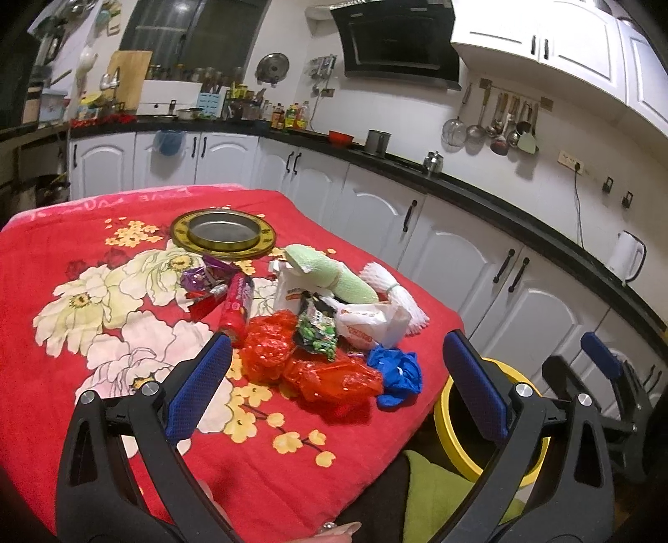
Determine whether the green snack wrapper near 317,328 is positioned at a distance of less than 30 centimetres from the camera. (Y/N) Y
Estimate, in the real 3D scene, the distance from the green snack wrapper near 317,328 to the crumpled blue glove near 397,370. approximately 9.4 centimetres
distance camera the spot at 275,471 approximately 14.4 centimetres
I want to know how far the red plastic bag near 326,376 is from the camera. approximately 20.1 centimetres
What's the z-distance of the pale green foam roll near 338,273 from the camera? approximately 29.4 centimetres
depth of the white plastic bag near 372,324 approximately 26.2 centimetres
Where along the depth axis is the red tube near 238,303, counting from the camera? approximately 25.9 centimetres
